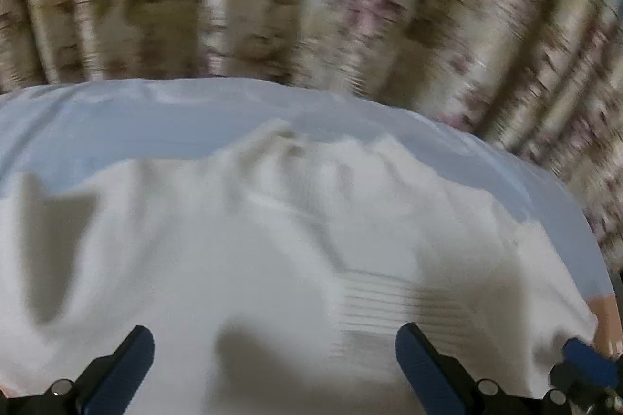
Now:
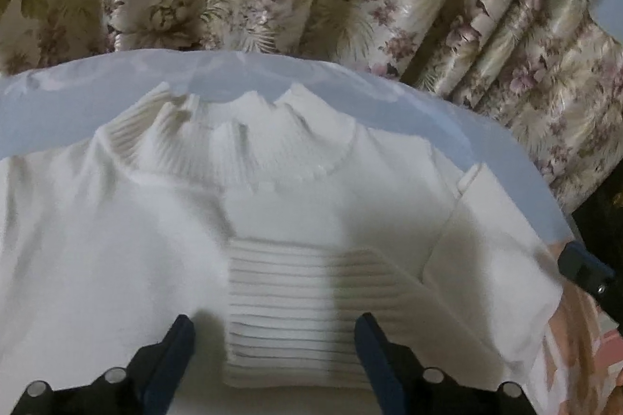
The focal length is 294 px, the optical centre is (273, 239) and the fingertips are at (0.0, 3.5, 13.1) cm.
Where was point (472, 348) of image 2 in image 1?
[508, 379]
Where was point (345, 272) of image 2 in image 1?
[416, 303]
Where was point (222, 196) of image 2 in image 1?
[325, 223]
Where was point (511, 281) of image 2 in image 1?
[548, 327]
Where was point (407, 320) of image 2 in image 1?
[460, 345]
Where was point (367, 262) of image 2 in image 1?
[435, 298]
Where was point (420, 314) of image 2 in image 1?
[471, 344]
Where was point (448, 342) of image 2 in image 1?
[489, 370]
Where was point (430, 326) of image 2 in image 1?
[477, 353]
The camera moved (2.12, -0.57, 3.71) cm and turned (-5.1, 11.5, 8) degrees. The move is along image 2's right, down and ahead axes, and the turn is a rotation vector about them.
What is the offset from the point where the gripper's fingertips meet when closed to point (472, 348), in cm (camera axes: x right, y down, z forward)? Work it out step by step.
In image 1: (508, 379)
Lens distortion: too large to triangulate
Depth by eye ≈ 13.9 cm
Right of the camera ≈ 12.1 cm
Down from the camera ≈ 6.6 cm
Offset = (right, down, depth) - fingertips = (12.1, 6.6, 13.9) - (0.0, 3.5, 13.1) = (12.1, 3.1, 0.8) cm
If I closed now, would that point be between the fingertips? no
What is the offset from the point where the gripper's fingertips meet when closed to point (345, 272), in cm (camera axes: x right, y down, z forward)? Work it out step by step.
In image 1: (416, 303)
Lens distortion: too large to triangulate
Depth by eye ≈ 14.1 cm
Right of the camera = (x - centre x) * depth / focal length = (345 - 273) * 14.1 / 294 = 3.5 cm
Down from the camera = (y - centre y) * depth / focal length = (272 - 239) * 14.1 / 294 = 1.6 cm
Offset = (right, down, depth) - fingertips = (3.5, 1.6, 14.1) - (0.0, 3.5, 13.1) = (3.5, -1.9, 1.0) cm
If I closed now, would that point be between the fingertips? maybe
